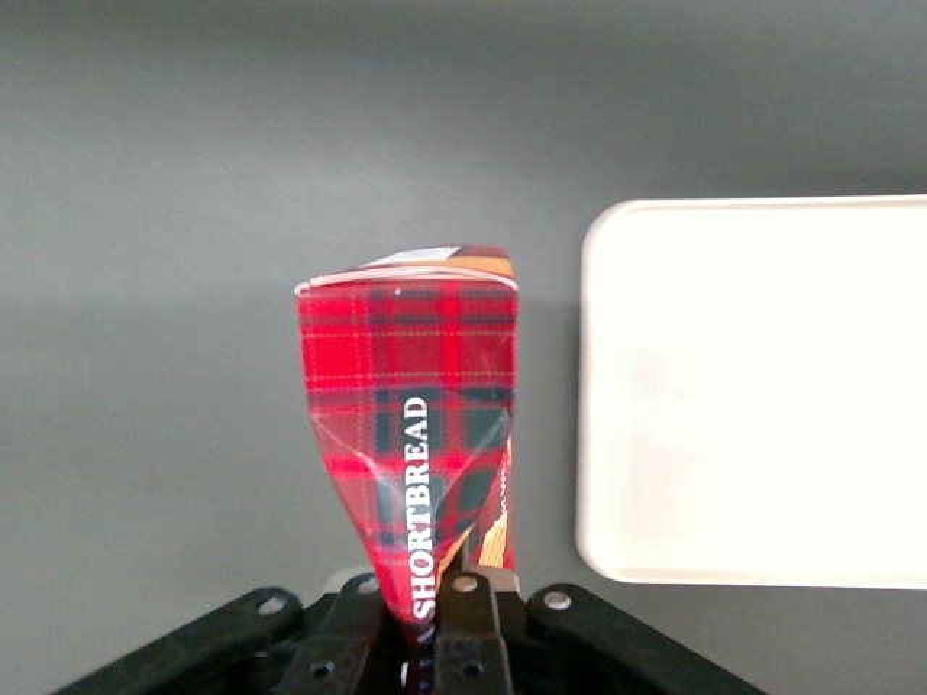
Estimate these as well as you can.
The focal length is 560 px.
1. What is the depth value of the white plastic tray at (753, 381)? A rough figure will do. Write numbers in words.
thirty-seven centimetres
